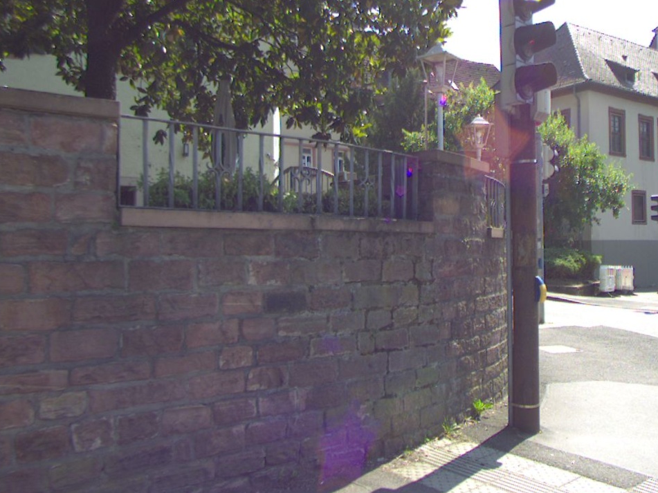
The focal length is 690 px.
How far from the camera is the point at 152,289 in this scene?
3470mm

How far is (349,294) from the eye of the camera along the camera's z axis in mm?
4246

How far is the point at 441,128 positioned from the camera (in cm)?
546

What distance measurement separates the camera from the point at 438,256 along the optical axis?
4895 mm

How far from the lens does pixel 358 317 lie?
170 inches

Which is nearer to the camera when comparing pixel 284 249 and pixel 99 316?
pixel 99 316

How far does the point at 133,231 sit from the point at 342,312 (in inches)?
54.2

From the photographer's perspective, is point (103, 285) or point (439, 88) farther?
point (439, 88)

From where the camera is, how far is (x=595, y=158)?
92.3ft

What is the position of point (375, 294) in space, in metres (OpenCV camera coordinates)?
(0.30, 0.29, 4.37)

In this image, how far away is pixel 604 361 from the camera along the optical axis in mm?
7971

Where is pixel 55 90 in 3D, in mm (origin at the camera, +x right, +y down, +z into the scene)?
(-1226, -675, 3166)

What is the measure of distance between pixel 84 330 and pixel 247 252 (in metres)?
0.96

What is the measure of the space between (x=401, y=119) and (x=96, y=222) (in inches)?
1138

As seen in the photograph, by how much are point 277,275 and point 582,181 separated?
81.1 ft

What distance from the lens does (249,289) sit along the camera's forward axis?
3.82 meters

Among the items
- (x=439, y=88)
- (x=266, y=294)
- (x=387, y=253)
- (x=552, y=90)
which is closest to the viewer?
(x=266, y=294)

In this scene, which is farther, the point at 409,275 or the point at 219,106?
the point at 219,106

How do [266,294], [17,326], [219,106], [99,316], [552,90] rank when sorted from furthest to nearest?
[219,106] → [552,90] → [266,294] → [99,316] → [17,326]

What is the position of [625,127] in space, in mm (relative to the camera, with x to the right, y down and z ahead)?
(15102, -5822, 34126)

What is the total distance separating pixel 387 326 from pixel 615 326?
876 cm

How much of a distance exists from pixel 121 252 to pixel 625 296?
22.1 metres

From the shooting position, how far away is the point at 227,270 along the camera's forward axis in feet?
12.3
